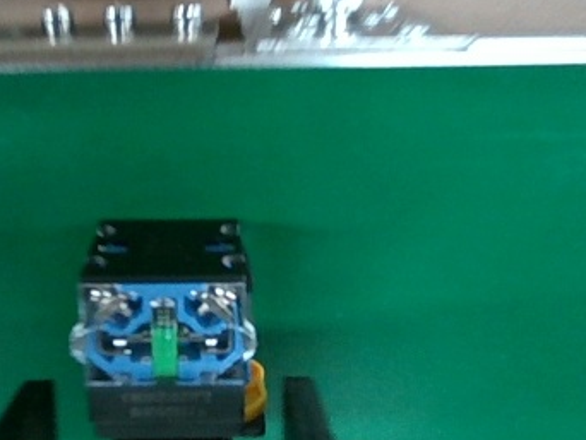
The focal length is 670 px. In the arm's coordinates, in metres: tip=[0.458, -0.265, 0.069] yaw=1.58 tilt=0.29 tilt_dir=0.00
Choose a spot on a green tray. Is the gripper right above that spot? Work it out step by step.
Green tray: pixel (504, 255)
Spot straight below the gripper: (169, 412)
Gap right in the image ≈ 0.080 m
Gap up in the image ≈ 0.037 m
Image right, in the arm's axes = (cos(yaw), sin(yaw)) = (cos(1.58), sin(1.58)) = (-0.009, 1.000)
Image up, in the arm's axes = (-sin(yaw), cos(yaw)) = (-1.000, -0.009)
Move = gap right · image right + gap up · image up = 0.080 · (-0.009, 1.000) + 0.037 · (-1.000, -0.009) = (-0.038, 0.080) m
Target = tip + move = (0.458, -0.265) + (-0.038, 0.080) = (0.420, -0.185) m
Length of the move = √((-0.038)² + 0.080²) = 0.089 m
Lined up (within 0.02 m)? 0.089 ≥ 0.02, so no
